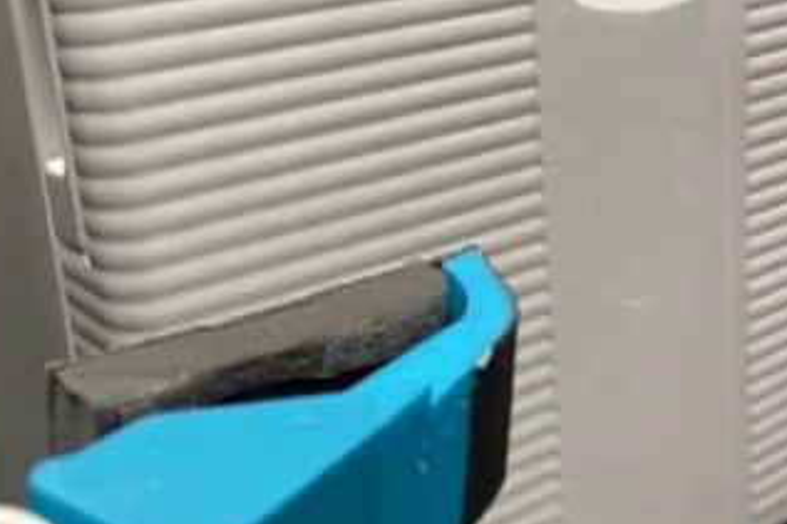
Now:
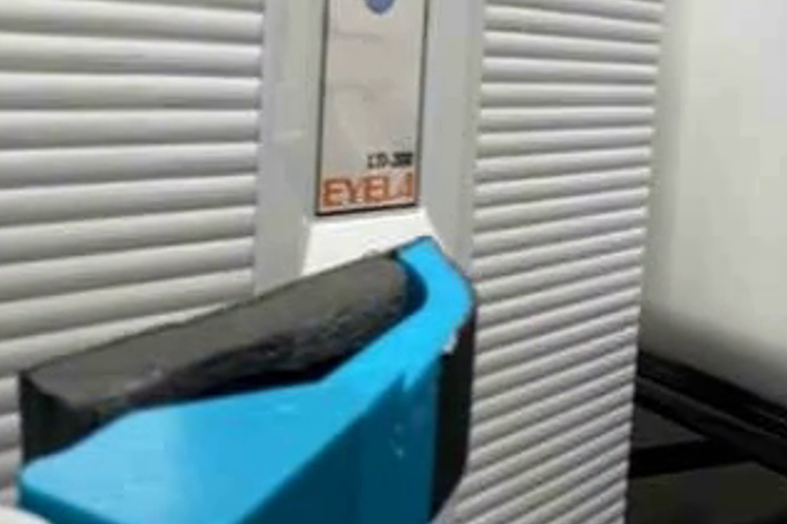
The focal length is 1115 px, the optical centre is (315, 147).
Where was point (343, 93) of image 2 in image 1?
out of view
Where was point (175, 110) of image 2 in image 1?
out of view
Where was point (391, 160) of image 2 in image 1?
out of view
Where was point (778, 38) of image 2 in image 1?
out of view
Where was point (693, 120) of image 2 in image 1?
out of view
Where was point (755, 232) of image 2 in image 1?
out of view
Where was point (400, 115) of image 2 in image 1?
out of view
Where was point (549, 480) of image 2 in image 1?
out of view
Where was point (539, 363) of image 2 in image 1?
out of view
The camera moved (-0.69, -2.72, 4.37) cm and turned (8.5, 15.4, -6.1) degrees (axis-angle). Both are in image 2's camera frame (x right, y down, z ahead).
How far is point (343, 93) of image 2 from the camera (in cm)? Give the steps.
Same point in image 1: out of view, so can't triangulate
Estimated depth ≈ 27.7 cm
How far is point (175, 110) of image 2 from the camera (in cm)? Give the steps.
Same point in image 1: out of view, so can't triangulate
Estimated depth ≈ 23.7 cm
